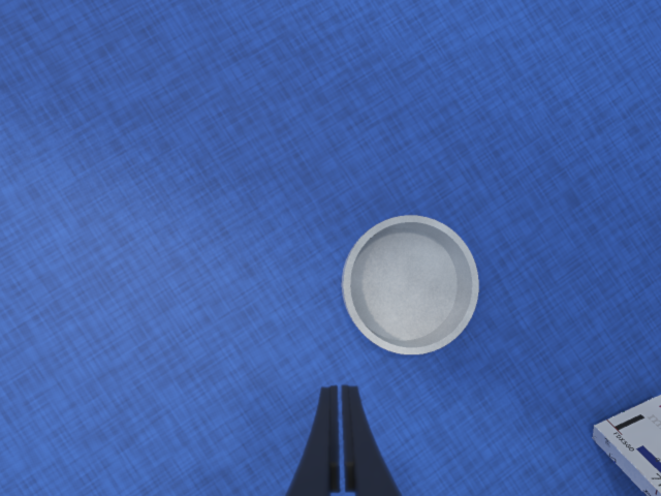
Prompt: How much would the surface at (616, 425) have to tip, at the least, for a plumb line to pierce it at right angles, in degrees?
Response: 57 deg

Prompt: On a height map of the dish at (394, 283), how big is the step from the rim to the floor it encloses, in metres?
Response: 0.02 meters

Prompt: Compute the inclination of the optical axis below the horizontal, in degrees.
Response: 83 deg

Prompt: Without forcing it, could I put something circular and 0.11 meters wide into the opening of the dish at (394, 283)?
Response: no

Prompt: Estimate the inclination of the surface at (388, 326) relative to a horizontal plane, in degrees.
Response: 0 deg

